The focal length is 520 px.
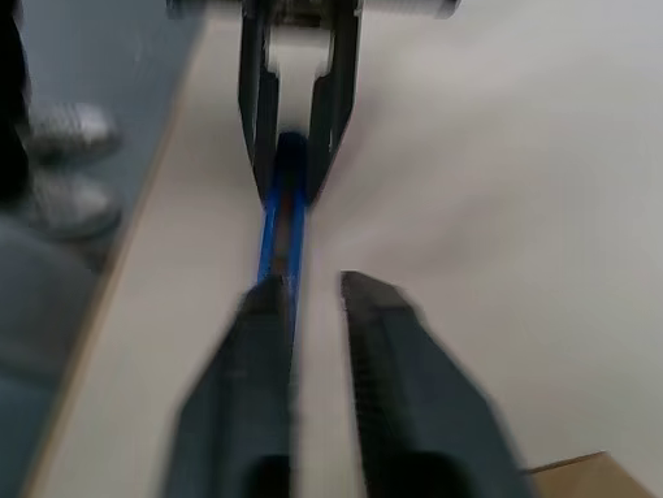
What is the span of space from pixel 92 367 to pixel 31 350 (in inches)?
7.54

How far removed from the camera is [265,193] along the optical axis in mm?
188

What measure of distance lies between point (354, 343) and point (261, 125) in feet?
0.40

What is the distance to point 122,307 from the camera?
0.18m

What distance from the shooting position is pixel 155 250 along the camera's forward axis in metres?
0.19

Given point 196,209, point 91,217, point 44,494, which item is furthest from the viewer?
point 91,217

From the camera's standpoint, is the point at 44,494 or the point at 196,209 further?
the point at 196,209

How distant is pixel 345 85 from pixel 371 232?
0.180 feet

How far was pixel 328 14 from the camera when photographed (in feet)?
0.60

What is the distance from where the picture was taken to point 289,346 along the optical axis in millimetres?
71

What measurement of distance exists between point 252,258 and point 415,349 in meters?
0.12

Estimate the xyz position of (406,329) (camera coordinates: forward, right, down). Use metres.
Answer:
(0.074, 0.010, 0.011)

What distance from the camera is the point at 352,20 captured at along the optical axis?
18.6 centimetres

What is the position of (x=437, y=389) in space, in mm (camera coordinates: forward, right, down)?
(66, 13, 18)

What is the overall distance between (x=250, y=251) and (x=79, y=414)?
0.08 meters

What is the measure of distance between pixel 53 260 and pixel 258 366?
1.061 feet

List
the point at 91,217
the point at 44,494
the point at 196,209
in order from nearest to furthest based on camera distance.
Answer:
the point at 44,494 < the point at 196,209 < the point at 91,217

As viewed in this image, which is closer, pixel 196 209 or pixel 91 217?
pixel 196 209

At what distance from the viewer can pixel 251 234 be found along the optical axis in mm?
192

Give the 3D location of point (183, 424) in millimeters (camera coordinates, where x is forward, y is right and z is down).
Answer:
(61, -18, 21)

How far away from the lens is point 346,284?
9.1cm

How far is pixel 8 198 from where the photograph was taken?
792 mm
